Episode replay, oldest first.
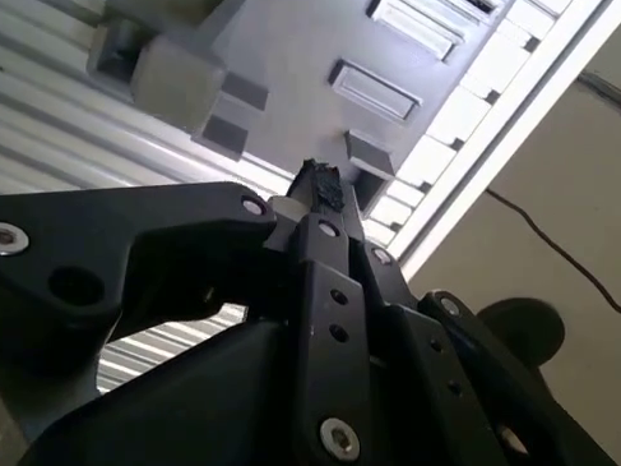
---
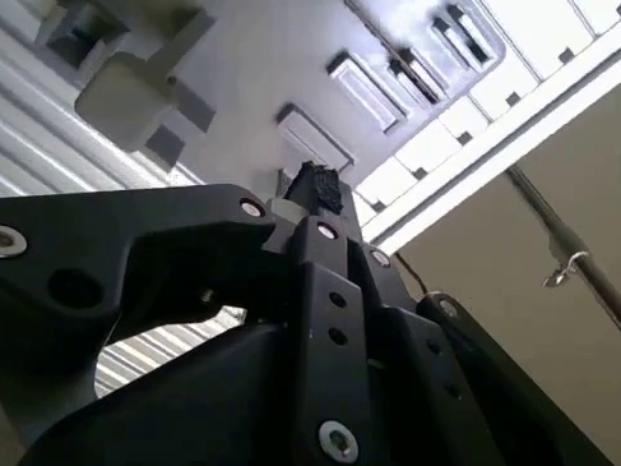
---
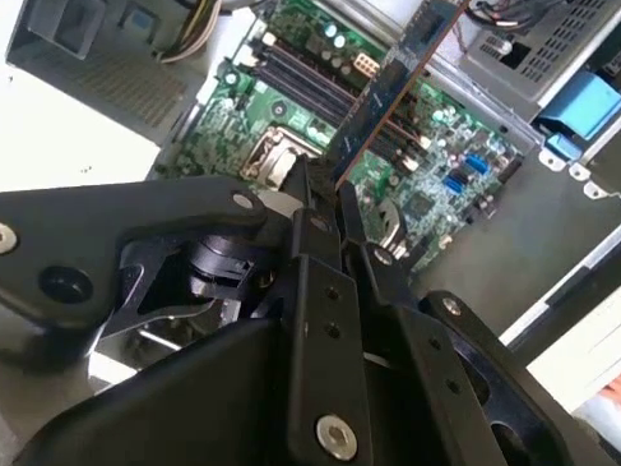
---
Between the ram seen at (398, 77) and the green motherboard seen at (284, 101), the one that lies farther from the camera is the green motherboard.
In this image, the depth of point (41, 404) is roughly 63 mm.
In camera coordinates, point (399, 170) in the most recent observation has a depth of 414 mm.
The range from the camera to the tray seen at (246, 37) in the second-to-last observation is 303 mm.
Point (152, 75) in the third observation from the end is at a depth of 184 mm.
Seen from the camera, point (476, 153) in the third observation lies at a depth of 416 mm.
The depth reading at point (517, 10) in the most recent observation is 303 mm.
